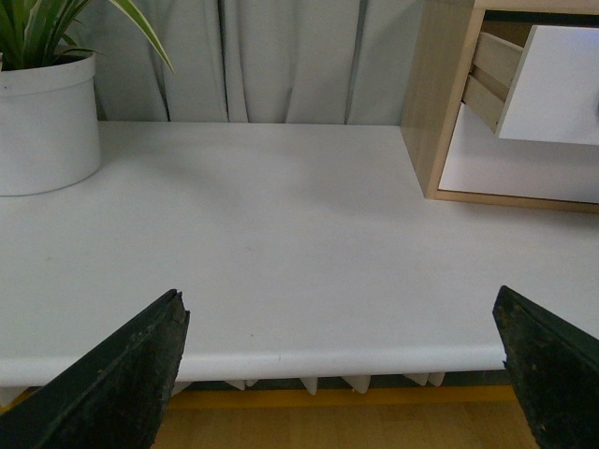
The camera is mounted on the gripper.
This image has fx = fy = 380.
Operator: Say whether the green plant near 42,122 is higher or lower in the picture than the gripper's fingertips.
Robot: higher
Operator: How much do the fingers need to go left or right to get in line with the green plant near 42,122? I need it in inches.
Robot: 11 inches left
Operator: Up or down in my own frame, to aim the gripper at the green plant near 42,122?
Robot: down
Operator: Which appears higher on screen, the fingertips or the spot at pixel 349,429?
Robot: the fingertips
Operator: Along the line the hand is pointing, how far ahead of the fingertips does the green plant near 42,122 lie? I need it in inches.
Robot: roughly 12 inches
